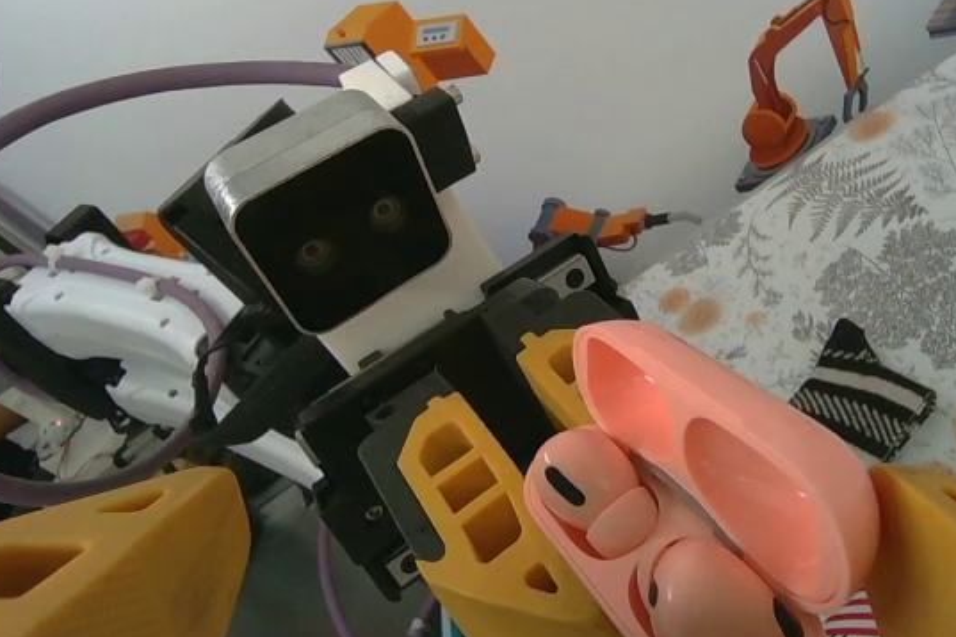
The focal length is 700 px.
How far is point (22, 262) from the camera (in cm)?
41.0
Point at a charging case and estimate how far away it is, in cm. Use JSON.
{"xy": [741, 470], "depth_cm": 9.6}
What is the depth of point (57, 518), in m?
0.08
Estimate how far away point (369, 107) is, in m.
0.15
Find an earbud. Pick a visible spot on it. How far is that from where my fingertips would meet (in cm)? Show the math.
Where the fingertips would meet: pixel (551, 501), depth ≈ 9.4 cm
Earbud: pixel (586, 479), depth ≈ 11.0 cm
Forward = object depth - fingertip depth = 11.0 - 9.4 = 1.6 cm
Right of the fingertips ≈ 0.6 cm
Down from the fingertips ≈ 0.3 cm
Total distance = √(forward² + right² + down²) = √(1.6² + 0.6² + 0.3²) = 1.7 cm
